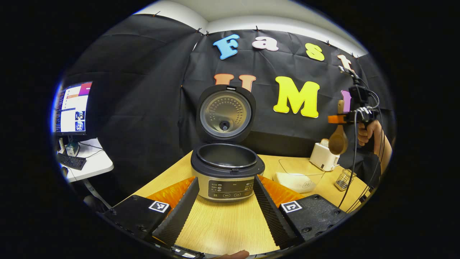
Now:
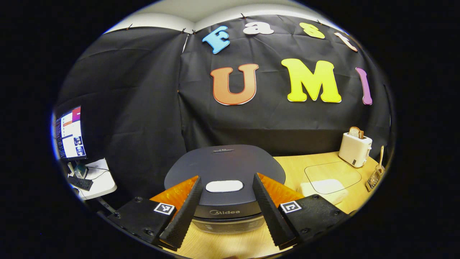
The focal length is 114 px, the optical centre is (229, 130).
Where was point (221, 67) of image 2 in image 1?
[224, 73]
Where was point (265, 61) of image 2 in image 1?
[263, 75]
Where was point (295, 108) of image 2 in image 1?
[278, 117]
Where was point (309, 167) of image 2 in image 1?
[283, 164]
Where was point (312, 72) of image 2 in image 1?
[299, 90]
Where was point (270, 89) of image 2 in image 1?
[260, 99]
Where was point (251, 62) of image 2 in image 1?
[250, 74]
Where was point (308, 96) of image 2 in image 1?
[290, 109]
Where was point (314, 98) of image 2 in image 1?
[295, 112]
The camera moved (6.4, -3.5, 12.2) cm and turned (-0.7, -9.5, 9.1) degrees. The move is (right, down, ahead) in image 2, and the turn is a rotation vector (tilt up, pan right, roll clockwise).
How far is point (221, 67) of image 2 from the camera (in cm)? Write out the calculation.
In image 1: (224, 73)
Lens distortion: too large to triangulate
Depth by eye ≈ 65.6 cm
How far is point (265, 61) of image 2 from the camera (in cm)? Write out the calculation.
In image 1: (263, 75)
Lens distortion: too large to triangulate
Depth by eye ≈ 52.7 cm
